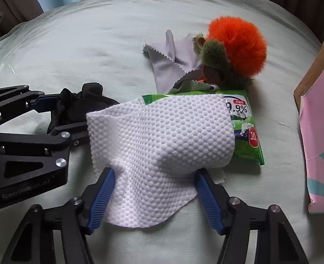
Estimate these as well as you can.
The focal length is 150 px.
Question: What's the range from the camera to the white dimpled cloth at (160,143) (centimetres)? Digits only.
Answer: 9.7

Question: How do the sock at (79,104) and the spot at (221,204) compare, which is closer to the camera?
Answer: spot at (221,204)

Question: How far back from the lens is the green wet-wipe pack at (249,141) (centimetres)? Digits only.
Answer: 10.0

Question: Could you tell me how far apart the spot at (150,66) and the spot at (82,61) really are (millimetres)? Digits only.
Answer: 102

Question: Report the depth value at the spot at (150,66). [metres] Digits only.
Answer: 0.162

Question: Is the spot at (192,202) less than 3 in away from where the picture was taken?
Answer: nope

